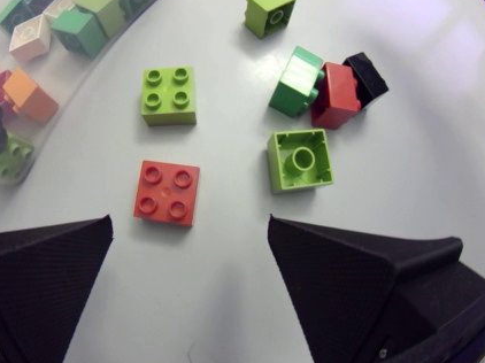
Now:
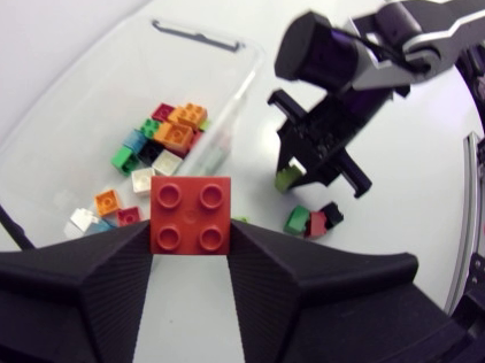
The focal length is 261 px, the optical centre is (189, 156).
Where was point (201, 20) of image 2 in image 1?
out of view
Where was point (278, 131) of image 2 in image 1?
out of view
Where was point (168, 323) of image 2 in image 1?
hidden
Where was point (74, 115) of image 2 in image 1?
out of view
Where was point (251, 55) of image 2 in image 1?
out of view
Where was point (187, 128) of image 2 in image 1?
out of view
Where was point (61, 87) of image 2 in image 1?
out of view
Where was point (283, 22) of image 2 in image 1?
out of view
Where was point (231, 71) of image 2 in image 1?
out of view
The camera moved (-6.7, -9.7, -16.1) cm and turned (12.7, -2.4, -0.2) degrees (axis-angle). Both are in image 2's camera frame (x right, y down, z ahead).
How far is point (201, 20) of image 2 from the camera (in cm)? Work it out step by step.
Match in image 1: out of view, so can't triangulate
Depth ≈ 55.7 cm
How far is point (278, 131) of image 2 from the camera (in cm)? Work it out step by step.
Match in image 1: out of view, so can't triangulate
Depth ≈ 30.0 cm
